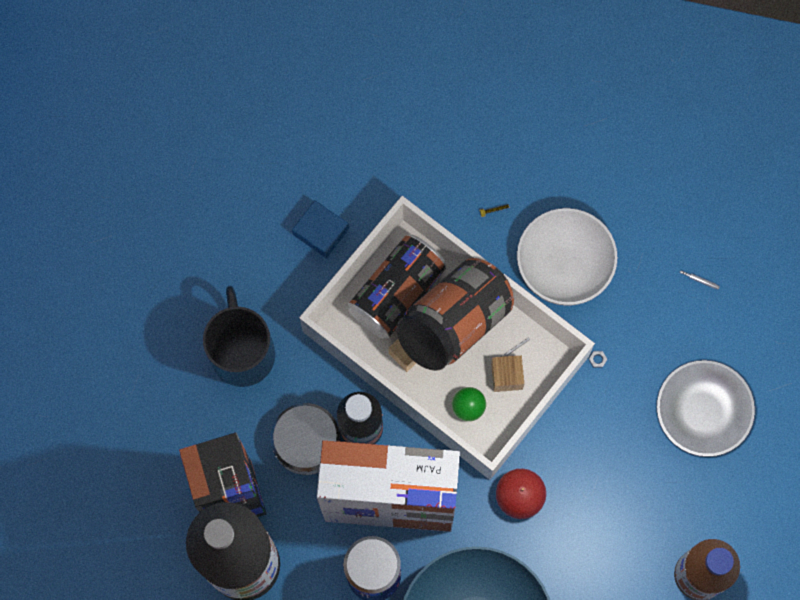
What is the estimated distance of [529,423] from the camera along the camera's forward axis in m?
2.207

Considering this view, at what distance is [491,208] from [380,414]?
1.082 ft

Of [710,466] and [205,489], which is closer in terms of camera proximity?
[205,489]

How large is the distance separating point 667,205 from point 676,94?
0.152 metres

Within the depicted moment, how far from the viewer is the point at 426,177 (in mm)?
2363

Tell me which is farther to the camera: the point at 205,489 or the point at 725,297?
the point at 725,297

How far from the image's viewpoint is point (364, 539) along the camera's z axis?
2.128 meters

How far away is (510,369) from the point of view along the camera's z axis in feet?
7.414

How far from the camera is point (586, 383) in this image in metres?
2.295

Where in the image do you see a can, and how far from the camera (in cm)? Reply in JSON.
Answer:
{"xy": [397, 285], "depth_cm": 225.7}

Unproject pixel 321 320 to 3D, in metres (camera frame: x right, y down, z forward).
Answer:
(-0.099, 0.026, 2.314)

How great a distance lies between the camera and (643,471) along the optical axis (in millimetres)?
2267

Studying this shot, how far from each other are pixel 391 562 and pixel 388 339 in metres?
0.315

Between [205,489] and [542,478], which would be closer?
[205,489]

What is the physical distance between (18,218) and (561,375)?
0.724 metres

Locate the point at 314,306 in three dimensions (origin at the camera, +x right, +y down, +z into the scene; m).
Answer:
(-0.105, 0.008, 2.245)

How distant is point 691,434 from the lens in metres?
2.274

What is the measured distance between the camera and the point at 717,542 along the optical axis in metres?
2.128
